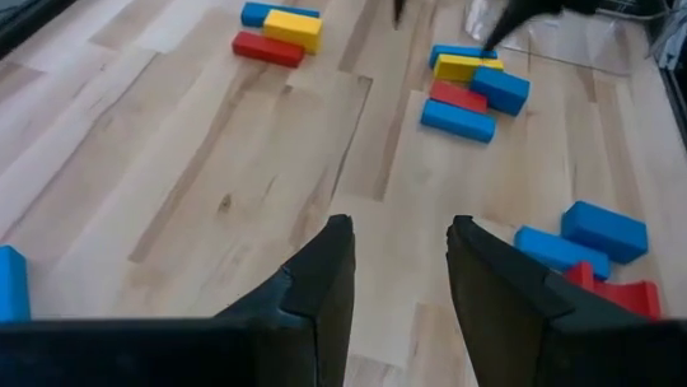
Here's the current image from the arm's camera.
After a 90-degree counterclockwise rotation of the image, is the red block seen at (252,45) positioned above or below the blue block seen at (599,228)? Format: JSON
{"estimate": "below"}

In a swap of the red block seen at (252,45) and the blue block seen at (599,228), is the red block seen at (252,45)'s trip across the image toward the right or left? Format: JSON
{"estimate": "right"}

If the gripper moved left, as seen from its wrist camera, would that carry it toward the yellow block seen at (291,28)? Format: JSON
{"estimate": "yes"}

